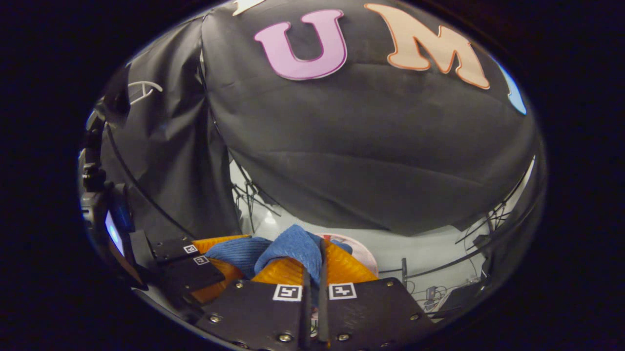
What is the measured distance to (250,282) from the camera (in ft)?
0.201

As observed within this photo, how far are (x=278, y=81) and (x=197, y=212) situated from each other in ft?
2.598

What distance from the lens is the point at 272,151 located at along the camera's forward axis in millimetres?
631

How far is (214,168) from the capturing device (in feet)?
2.227

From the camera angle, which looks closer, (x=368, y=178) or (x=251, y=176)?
(x=368, y=178)

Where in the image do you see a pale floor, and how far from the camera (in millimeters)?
(425, 253), 724 millimeters

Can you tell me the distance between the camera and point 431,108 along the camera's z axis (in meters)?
0.287

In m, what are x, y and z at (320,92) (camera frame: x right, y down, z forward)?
(0.019, -0.287, 0.386)

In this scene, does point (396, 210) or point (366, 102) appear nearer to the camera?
point (366, 102)

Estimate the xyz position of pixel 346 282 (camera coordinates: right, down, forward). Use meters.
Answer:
(0.019, 0.068, 0.070)

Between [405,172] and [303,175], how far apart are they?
0.415 m

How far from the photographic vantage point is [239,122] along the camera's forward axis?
57.0cm

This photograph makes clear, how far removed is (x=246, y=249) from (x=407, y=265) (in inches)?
40.55

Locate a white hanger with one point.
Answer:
[141,87]

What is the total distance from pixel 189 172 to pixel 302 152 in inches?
21.84

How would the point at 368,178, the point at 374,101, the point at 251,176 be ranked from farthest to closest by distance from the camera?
the point at 251,176
the point at 368,178
the point at 374,101

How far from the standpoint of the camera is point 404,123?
0.363 m

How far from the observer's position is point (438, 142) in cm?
34.6

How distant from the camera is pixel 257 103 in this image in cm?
48.5
